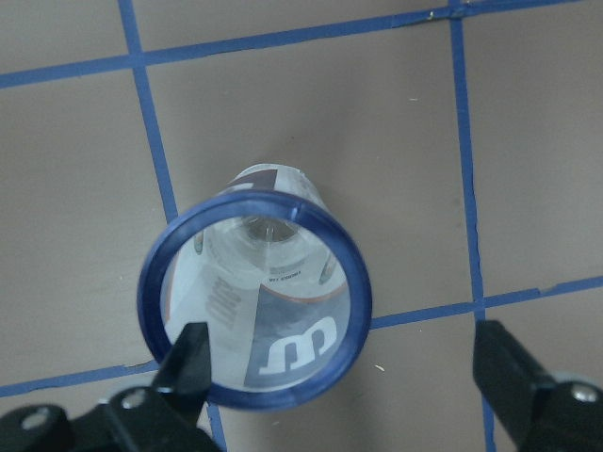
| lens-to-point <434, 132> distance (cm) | 35.3 |
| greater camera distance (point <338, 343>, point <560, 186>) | point <560, 186> |
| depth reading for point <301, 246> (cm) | 34.0 |
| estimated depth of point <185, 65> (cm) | 32.9 |
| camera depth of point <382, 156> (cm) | 35.3 |
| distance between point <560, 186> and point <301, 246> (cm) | 22.3 |
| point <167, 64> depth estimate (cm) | 32.8 |
